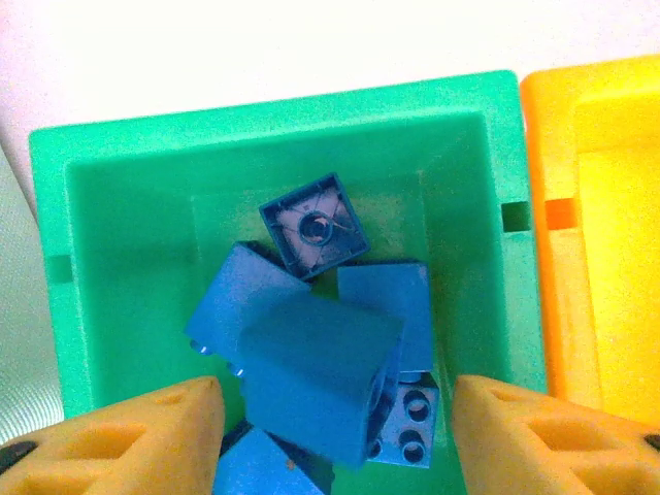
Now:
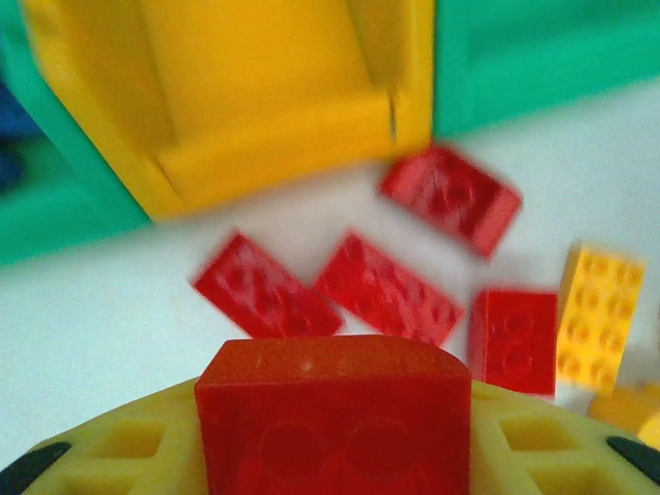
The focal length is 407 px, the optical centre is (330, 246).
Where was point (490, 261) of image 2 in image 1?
out of view
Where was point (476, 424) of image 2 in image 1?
on the gripper
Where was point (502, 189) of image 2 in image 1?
out of view
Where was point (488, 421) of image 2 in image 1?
on the gripper
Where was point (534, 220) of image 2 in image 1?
out of view
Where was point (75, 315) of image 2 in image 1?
out of view
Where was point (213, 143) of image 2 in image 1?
out of view
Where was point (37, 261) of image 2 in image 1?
out of view
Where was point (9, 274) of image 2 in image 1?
out of view
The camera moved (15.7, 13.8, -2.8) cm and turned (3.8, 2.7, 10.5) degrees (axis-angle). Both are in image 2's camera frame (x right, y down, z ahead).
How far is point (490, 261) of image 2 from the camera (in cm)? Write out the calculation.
Match in image 1: out of view, so can't triangulate
Depth by eye: about 19.9 cm
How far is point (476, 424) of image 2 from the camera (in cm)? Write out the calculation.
Match in image 1: it moves with the camera, so can't triangulate
Depth by eye: about 6.8 cm
